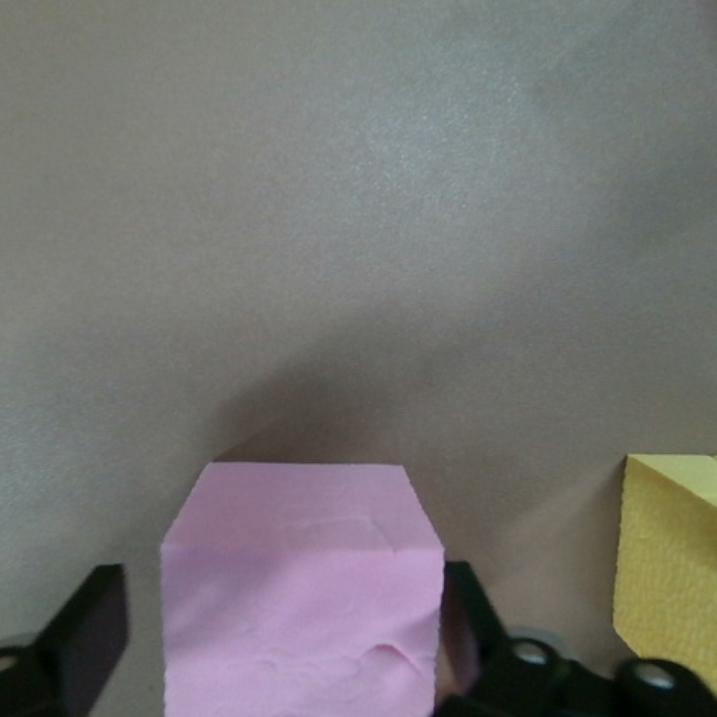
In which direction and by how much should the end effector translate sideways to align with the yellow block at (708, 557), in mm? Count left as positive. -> -112
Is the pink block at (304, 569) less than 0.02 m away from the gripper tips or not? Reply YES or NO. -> NO
